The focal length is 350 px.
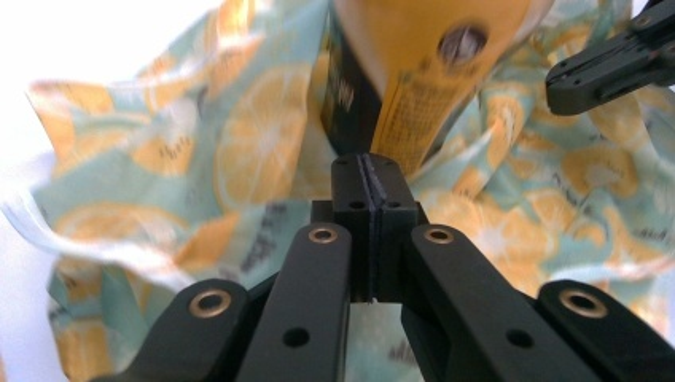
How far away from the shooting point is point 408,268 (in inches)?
3.14

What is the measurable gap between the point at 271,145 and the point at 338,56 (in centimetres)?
4.2

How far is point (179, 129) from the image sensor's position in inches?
6.14

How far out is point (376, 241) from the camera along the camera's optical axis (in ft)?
0.287

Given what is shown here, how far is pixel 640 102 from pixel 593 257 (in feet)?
0.309

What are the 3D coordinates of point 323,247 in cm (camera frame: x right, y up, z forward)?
(-0.3, -1.2, 7.3)

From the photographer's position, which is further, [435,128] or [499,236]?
[499,236]

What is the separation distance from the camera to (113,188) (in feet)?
0.457

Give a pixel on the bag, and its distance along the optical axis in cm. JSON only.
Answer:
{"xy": [239, 159], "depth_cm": 13.5}

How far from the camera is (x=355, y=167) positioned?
0.108 metres

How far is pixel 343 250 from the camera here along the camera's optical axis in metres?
0.072

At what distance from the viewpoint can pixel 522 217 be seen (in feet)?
0.602

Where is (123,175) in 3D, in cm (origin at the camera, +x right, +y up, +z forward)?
(-8.8, 0.6, 14.2)

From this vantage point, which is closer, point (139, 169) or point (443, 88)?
point (443, 88)

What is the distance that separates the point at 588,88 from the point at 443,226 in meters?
0.147

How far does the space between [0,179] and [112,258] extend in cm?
10.9

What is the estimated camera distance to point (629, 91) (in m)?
0.167

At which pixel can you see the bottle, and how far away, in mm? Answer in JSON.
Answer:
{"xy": [422, 78], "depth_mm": 96}
